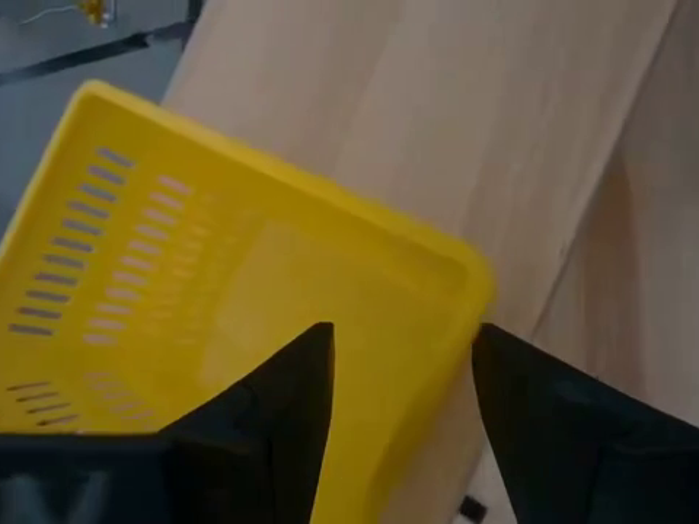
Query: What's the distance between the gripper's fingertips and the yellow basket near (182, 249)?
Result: About 4.5 in.
